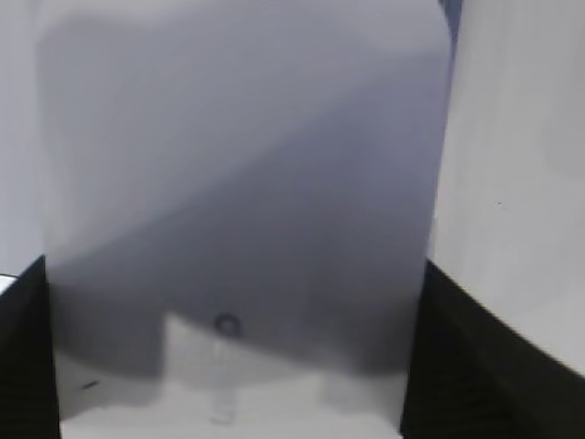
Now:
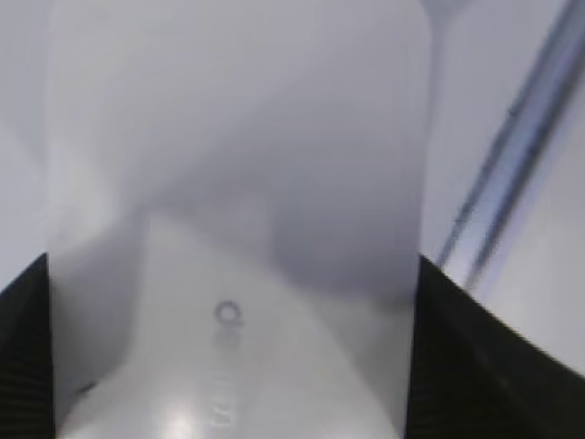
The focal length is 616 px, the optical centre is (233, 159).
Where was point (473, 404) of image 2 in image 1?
on the gripper
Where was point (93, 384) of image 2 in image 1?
moved
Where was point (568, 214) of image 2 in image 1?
out of view
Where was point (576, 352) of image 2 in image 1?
out of view
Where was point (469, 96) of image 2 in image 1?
out of view
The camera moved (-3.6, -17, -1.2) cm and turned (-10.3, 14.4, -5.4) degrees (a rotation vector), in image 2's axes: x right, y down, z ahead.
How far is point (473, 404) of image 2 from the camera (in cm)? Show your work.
Same point in image 1: it moves with the camera, so can't triangulate
Estimated depth ≈ 7.8 cm
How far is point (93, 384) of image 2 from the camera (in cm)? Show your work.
Same point in image 1: it moved, so can't triangulate
Estimated depth ≈ 10.6 cm
